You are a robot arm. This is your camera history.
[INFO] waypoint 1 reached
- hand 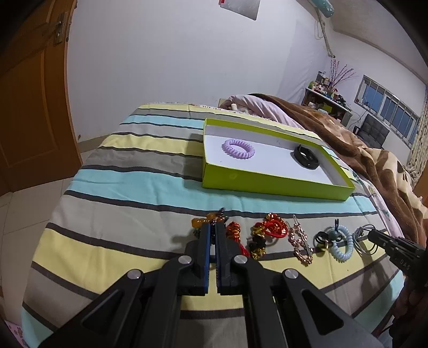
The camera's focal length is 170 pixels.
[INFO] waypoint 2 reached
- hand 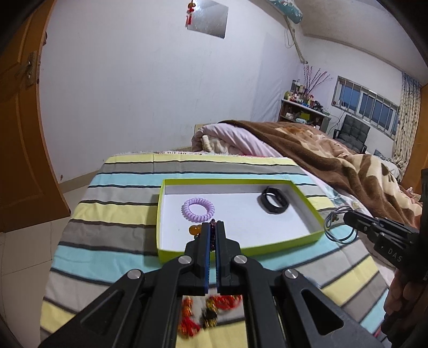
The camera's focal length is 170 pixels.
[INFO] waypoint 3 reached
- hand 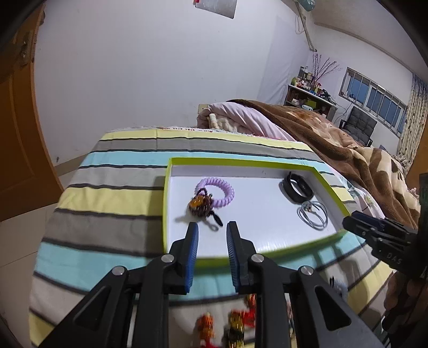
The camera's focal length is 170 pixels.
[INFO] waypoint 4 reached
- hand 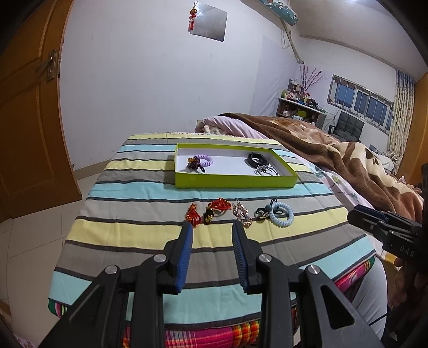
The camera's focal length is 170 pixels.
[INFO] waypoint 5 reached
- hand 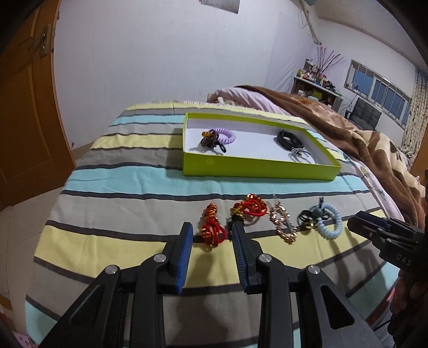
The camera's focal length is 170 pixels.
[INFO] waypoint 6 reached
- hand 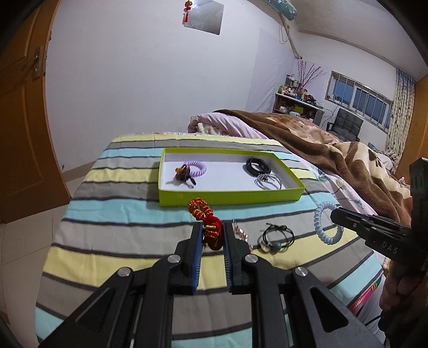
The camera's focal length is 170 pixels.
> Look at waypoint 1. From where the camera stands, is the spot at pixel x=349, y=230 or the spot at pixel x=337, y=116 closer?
The spot at pixel x=349, y=230, by the look of it.
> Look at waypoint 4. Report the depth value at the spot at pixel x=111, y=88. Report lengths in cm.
Somewhere near 91.0 cm.
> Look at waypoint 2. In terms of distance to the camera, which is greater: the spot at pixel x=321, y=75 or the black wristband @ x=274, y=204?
My answer is the spot at pixel x=321, y=75.
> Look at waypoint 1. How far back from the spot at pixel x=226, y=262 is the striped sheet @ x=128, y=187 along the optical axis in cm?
It's 10.2 cm farther away.
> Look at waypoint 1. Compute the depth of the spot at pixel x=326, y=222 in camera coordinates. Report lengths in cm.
Close to 18.9 cm.
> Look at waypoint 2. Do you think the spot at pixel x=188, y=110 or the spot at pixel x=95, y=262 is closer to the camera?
the spot at pixel x=95, y=262
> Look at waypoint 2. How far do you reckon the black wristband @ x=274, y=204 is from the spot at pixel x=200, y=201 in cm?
Estimated: 15.3 cm.
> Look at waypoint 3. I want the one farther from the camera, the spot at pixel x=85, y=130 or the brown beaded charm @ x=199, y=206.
The spot at pixel x=85, y=130 is more distant.
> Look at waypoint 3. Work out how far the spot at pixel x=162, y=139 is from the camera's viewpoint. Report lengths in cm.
It's about 33.4 cm away.
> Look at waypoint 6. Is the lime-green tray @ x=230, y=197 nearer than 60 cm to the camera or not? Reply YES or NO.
YES
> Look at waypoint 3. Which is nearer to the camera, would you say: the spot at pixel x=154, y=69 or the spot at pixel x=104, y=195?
The spot at pixel x=104, y=195 is closest.
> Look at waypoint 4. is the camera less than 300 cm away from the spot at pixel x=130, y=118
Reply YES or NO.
YES
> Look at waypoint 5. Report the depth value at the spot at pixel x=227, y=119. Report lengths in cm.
Depth: 31.3 cm.
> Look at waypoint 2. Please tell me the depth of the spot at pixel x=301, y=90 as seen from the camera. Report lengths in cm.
203.8 cm.
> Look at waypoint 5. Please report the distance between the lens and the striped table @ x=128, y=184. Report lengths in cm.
The striped table @ x=128, y=184 sits about 18.5 cm away.
